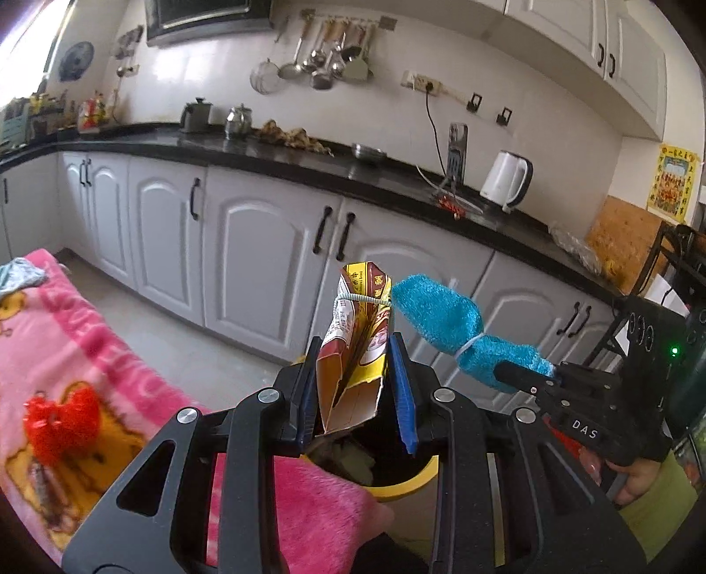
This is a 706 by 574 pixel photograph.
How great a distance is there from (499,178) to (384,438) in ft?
3.04

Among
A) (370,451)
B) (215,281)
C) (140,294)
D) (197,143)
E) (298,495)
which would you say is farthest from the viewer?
(140,294)

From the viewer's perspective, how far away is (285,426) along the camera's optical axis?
0.07 m

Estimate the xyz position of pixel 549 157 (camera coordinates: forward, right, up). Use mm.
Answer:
(897, 885, 554)

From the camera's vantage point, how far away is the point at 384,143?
3.362 ft

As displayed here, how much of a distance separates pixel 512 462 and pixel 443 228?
59.7cm

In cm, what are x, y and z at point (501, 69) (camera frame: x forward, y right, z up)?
(76.7, 63.6, 90.2)

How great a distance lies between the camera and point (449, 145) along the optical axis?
1.993 feet

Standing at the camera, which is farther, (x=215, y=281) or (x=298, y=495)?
(x=215, y=281)

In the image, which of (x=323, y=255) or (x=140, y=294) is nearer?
(x=323, y=255)

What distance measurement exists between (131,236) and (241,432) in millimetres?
1113

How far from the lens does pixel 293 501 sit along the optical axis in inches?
7.25

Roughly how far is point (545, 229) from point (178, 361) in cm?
161.1

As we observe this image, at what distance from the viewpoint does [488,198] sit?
902mm

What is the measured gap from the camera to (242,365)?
0.94 m

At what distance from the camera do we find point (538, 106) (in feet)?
2.63

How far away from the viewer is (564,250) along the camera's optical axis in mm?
783

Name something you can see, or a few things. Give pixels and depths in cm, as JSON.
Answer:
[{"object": "yellow bin", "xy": [411, 484], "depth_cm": 26.6}, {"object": "black counter", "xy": [309, 164], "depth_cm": 63.1}, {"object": "cloth", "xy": [446, 318], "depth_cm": 22.6}]
